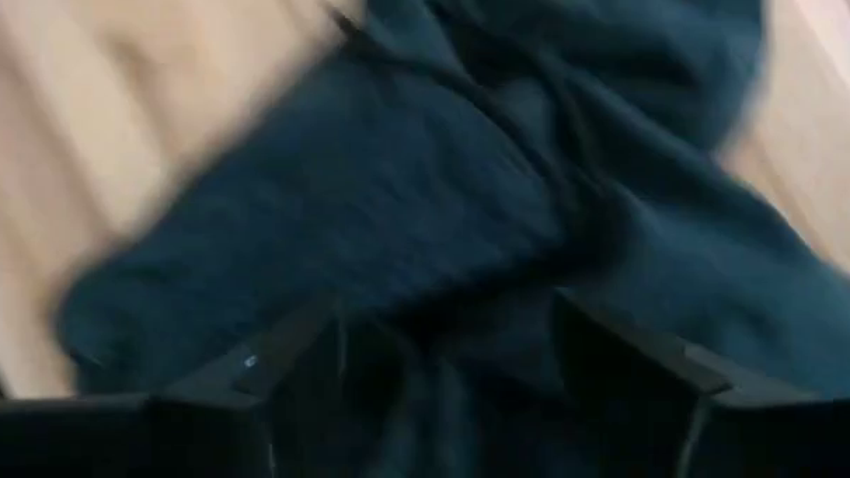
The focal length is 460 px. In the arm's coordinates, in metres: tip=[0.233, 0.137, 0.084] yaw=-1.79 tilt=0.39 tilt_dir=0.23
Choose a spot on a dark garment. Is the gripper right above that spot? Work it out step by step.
Dark garment: pixel (493, 142)
Where the gripper would land: (475, 268)
Gap right in the image ≈ 0.008 m
Gap up in the image ≈ 0.055 m
Image right, in the arm's axes = (cos(yaw), sin(yaw)) = (cos(-1.79), sin(-1.79)) = (-0.217, -0.976)
Image up, in the arm's axes = (-sin(yaw), cos(yaw)) = (0.976, -0.217)
Move = gap right × image right + gap up × image up = 0.008 × (-0.217, -0.976) + 0.055 × (0.976, -0.217) = (0.052, -0.020) m
New position = tip + move = (0.233, 0.137) + (0.052, -0.020) = (0.285, 0.117) m
Length of the move = √(0.052² + (-0.020)²) = 0.056 m
Lined up (within 0.02 m)? 0.056 ≥ 0.02, so no
